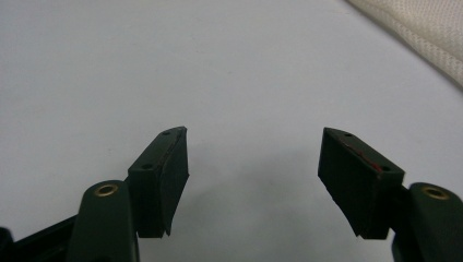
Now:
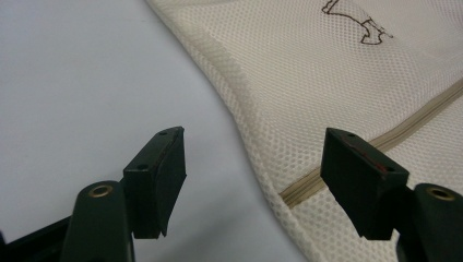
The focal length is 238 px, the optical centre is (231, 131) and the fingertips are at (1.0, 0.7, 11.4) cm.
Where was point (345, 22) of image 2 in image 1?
out of view
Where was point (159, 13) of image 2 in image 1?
[369, 7]
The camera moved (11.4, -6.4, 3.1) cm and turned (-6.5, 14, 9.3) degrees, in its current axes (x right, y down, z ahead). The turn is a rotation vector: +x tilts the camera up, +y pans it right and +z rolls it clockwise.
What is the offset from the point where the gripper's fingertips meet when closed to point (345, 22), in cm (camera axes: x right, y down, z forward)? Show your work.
In image 1: out of view, so can't triangulate
Estimated depth ≈ 24.9 cm
Right of the camera ≈ 12.1 cm
Down from the camera ≈ -11.5 cm
From the fingertips = (right, down, depth) − fingertips = (12.1, -11.5, 24.9) − (1.0, 0.7, 11.4) = (11.1, -12.2, 13.5) cm
Between the fingers? no
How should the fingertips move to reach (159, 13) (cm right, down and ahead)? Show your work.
In image 1: (369, 7)
Lens distortion: small
Corrected for the turn = (369, 7) rotated by (6.5, -14, -9.3) degrees = (284, -32)
Shift in x = 284 − 159 = 125 px
Pixels from centre = 284 − 231 = 53 px
Depth = (focal length × move right − pixels from centre × move ahead) / shift = (238 × 11.4 − 53 × 3.1) / 125 = (2713.2 − 164.3) / 125 = 2548.9 / 125 = 20.4 cm
Right of the camera = (x − centre x) × depth / focal length = (159 − 231) × 20.4 / 238 = -6.2 cm
Down from the camera = (y − centre y) × depth / focal length = (13 − 131) × 20.4 / 238 = -10.1 cm
From the fingertips = (right, down, depth) − fingertips = (-6.2, -10.1, 20.4) − (1.0, 0.7, 11.4) = (-7.2, -10.8, 9.0) cm
Between the fingers? no
